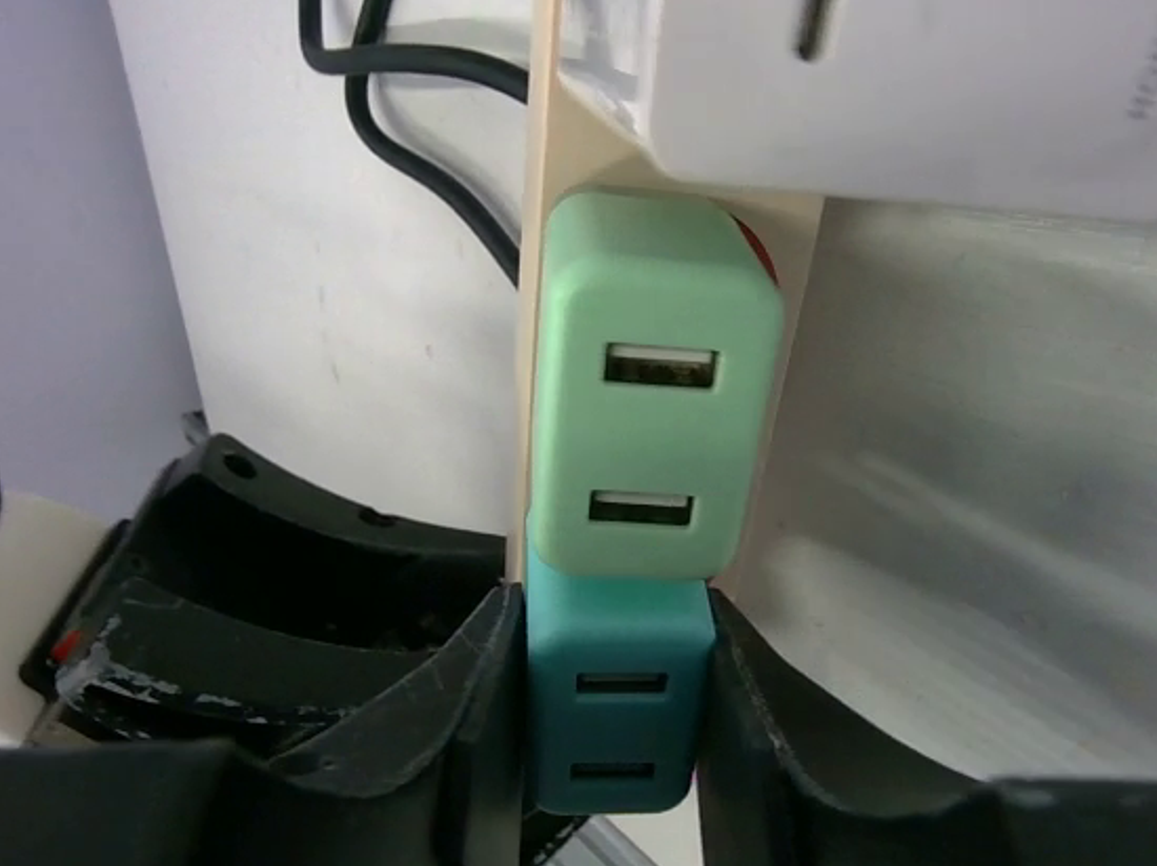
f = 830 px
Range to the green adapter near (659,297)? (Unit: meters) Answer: 0.092 m or so.
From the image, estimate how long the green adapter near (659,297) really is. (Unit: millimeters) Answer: Somewhere around 51 mm.
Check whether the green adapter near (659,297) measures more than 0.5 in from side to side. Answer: Yes
